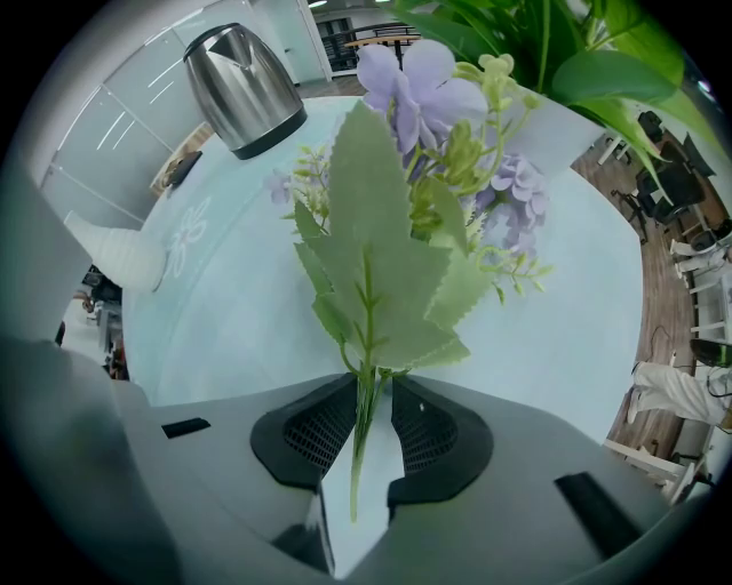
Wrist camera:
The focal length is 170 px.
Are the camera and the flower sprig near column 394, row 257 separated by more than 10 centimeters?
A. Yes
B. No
B
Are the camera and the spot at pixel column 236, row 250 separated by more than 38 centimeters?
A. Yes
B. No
B
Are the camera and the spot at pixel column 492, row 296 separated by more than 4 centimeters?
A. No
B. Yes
B
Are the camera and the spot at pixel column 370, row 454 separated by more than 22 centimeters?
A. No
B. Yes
A
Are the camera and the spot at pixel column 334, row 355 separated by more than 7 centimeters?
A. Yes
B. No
A
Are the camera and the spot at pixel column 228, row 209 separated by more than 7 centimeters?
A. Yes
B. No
A
